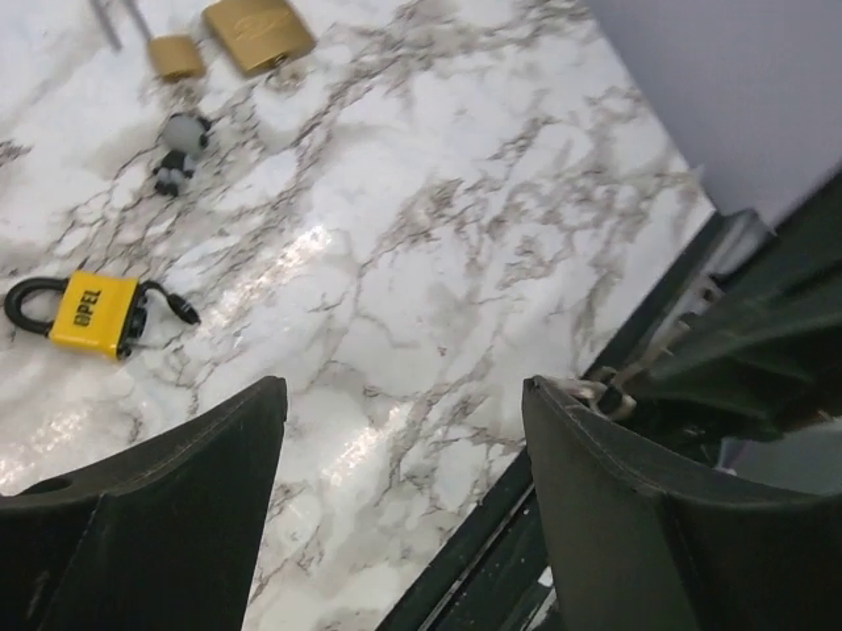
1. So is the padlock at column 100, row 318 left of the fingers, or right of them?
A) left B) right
A)
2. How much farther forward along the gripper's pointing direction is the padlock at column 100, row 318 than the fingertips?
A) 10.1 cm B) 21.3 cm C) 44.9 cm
A)
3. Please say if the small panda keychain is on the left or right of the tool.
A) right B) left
B)
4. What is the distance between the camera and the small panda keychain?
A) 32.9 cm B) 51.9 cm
A)
